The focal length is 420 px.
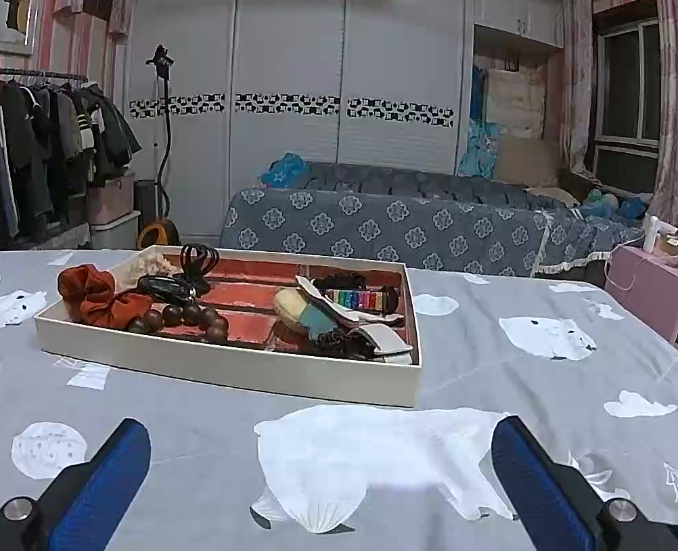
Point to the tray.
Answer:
(210, 366)

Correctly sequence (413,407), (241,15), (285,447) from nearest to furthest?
(285,447) < (413,407) < (241,15)

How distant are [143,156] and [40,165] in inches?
73.64

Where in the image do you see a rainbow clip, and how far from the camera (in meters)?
(358, 302), 0.405 meters

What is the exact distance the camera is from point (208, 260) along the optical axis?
46.0 cm

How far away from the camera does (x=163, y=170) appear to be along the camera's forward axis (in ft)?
10.984

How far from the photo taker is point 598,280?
5.340 ft

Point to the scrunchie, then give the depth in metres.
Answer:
(95, 295), 0.330 metres

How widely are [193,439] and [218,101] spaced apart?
351.4 cm

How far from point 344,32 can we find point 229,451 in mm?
3561

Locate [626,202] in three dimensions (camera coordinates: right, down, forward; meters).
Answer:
(1.949, -0.525, 2.314)

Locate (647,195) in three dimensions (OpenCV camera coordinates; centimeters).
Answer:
(206.3, -56.9, 220.5)

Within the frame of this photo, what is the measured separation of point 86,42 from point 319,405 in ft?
11.543

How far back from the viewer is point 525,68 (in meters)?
3.317

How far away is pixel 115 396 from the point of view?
10.39 inches

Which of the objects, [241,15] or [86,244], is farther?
[241,15]

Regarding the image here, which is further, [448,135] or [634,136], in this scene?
[448,135]

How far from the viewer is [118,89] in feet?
10.251

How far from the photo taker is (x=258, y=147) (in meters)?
3.369

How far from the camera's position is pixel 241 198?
1.505 meters
